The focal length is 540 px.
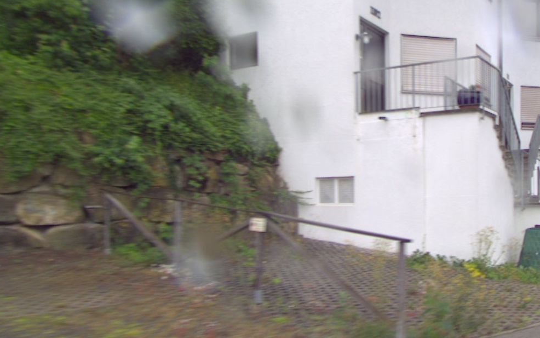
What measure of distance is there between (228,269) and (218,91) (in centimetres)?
482

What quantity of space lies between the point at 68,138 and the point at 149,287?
3.45 m

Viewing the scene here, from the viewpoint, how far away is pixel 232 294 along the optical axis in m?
6.78

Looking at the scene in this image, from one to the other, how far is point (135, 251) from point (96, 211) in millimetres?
951

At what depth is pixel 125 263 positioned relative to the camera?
852 cm

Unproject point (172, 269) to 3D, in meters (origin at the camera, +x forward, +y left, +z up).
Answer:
(7.69, 1.31, -1.34)

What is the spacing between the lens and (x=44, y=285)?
7.08 metres

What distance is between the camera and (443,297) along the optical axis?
714 centimetres

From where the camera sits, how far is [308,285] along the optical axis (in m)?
7.47

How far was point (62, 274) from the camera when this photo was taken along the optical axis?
7779mm

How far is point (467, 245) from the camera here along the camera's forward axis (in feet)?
32.0

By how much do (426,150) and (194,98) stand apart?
497 centimetres

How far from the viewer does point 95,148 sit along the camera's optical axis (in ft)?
30.8

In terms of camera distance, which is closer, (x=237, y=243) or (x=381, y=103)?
(x=237, y=243)

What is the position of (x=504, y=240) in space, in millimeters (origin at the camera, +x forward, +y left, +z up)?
(11042, -5038, -1471)

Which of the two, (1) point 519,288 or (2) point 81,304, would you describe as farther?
(1) point 519,288

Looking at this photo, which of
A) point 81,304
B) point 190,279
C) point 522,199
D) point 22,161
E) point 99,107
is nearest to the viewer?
point 81,304

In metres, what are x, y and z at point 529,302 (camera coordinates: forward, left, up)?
(7.03, -3.61, -1.78)

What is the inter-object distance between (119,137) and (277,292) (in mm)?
4409

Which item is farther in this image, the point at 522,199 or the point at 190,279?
the point at 522,199

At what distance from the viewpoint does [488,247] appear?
30.4ft

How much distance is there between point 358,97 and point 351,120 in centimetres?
47

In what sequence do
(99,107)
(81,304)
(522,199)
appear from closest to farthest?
(81,304), (99,107), (522,199)
